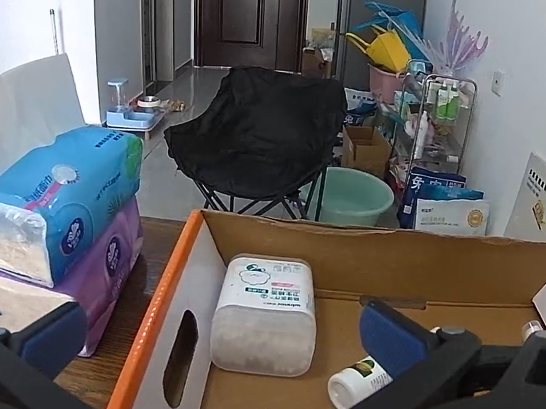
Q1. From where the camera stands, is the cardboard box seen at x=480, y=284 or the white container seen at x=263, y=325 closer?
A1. the white container

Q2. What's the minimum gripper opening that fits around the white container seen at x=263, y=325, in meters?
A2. 0.063 metres

